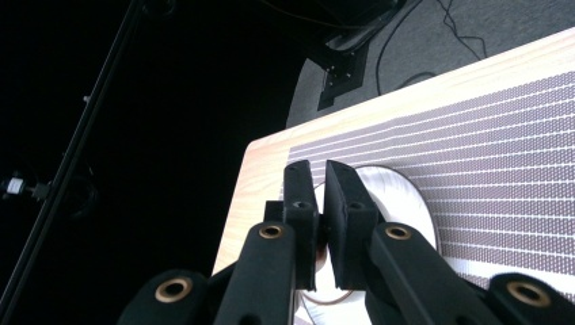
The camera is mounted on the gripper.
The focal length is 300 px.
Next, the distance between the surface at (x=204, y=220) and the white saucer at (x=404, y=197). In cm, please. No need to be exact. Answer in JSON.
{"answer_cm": 107}
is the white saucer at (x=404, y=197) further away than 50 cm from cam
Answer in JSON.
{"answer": false}
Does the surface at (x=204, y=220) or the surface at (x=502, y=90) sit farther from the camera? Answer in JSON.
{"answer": "surface at (x=204, y=220)"}
